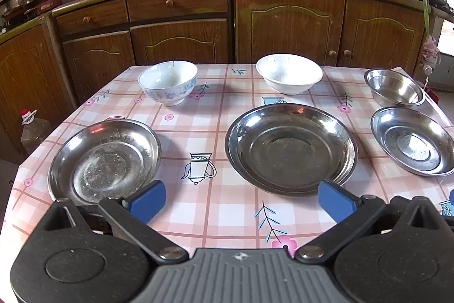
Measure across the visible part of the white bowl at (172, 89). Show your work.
True span ~ 11.1 cm
Edges: (141, 88), (196, 79)
Span in pixels = sqrt((196 - 141)**2 + (88 - 79)**2) = 56 px
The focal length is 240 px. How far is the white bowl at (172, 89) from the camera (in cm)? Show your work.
Depth = focal length * true span / span in pixels = 240 * 11.1 / 56 = 47.6 cm
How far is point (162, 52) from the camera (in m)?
0.82
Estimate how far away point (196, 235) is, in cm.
28.0
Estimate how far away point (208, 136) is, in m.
0.42
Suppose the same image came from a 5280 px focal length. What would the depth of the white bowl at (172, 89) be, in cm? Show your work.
Depth = focal length * true span / span in pixels = 5280 * 11.1 / 56 = 1046.6 cm
